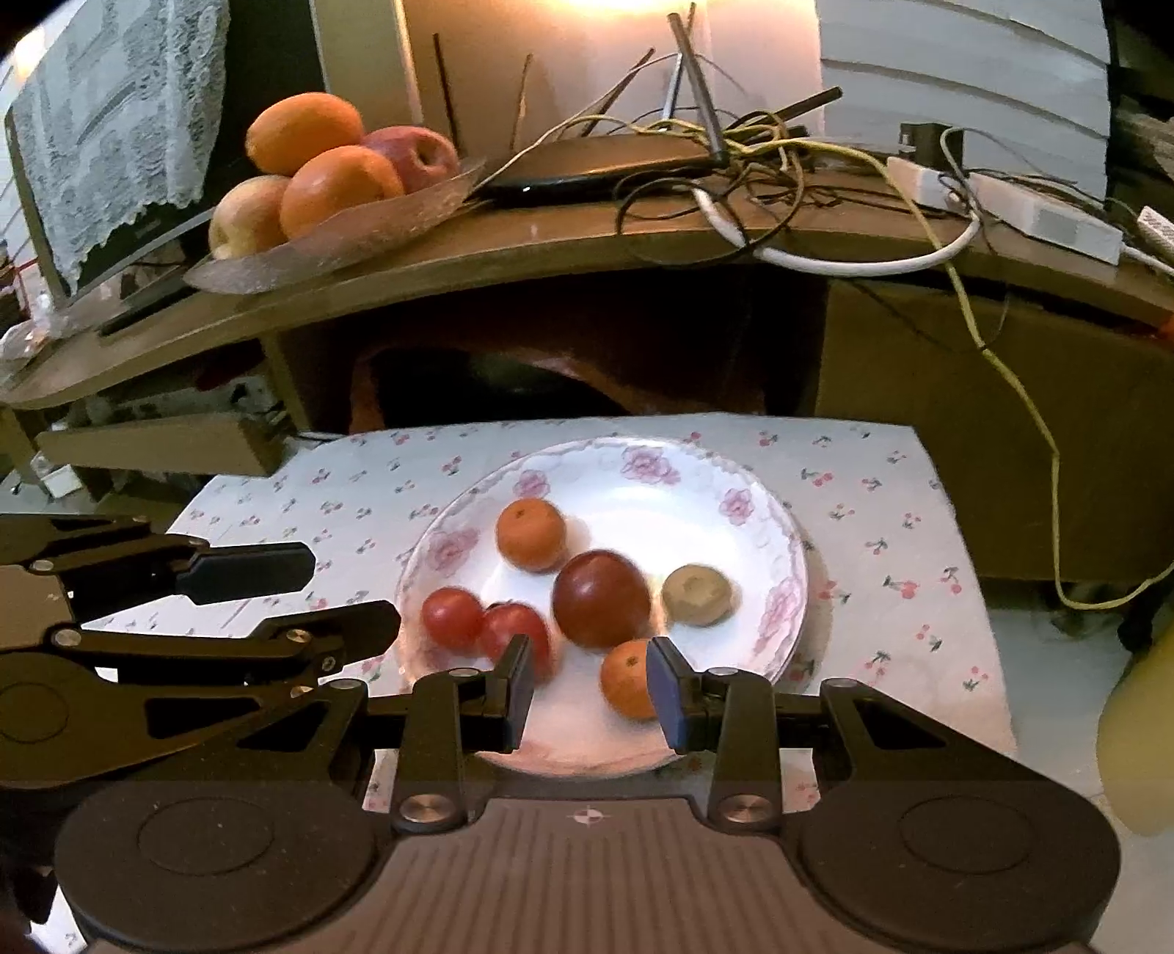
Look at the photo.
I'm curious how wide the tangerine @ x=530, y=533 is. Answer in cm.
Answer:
around 4cm
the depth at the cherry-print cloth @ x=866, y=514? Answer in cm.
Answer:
around 27cm
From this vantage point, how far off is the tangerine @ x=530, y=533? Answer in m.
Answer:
around 0.26m
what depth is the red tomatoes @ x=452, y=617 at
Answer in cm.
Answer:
around 23cm
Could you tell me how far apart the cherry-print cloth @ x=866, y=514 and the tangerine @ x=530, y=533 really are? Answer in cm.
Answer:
around 18cm
